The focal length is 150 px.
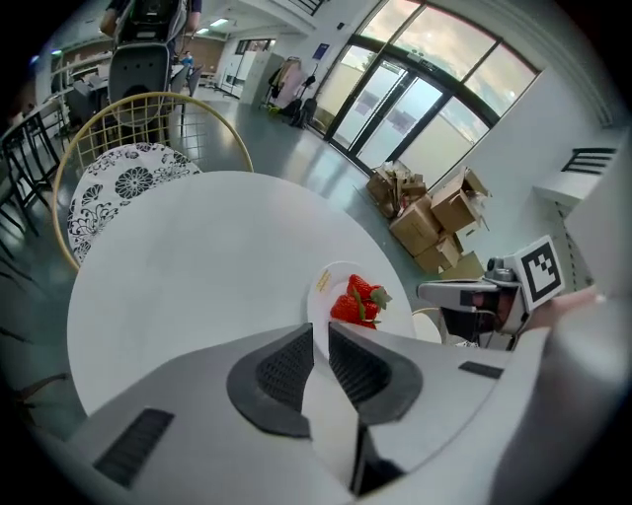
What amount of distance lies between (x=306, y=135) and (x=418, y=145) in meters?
2.37

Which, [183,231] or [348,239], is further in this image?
[348,239]

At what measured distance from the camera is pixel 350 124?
8.968 feet

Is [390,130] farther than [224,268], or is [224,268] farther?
[390,130]

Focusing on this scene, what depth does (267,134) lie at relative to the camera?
2220mm

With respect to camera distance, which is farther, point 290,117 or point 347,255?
point 290,117

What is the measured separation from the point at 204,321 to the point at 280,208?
0.19 m

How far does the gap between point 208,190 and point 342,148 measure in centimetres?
375.0

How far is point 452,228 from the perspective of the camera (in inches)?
66.77

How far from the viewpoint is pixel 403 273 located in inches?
71.54

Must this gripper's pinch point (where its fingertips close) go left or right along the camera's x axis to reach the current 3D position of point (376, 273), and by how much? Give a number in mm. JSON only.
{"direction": "right", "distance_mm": 104}

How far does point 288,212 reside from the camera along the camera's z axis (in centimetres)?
24.5

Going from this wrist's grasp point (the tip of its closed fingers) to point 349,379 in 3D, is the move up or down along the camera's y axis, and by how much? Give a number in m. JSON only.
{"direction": "down", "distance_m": 0.022}

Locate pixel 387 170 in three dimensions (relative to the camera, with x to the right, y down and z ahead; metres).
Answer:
(1.219, -1.440, 2.298)

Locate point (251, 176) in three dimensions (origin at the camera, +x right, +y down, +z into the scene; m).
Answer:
(-0.124, -0.142, 0.247)

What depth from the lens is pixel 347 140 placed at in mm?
2958

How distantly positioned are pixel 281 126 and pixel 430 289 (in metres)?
3.87

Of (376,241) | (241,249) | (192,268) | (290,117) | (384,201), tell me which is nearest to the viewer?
(192,268)

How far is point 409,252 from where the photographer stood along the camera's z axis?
208.3 centimetres

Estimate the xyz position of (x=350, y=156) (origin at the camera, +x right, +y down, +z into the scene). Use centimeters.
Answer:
(73.5, -220.8, 306.5)

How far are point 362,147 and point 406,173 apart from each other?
121.2 cm

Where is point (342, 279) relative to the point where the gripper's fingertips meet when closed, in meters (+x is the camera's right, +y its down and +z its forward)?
(0.029, -0.011, 0.113)

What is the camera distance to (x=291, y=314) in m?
0.16

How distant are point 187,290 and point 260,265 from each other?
8.4 centimetres

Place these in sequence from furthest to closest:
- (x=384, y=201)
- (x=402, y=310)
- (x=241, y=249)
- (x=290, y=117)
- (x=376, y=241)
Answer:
(x=290, y=117) > (x=384, y=201) > (x=376, y=241) > (x=402, y=310) > (x=241, y=249)

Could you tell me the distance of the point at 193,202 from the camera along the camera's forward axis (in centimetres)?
16.6

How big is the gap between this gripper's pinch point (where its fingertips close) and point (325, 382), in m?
0.09
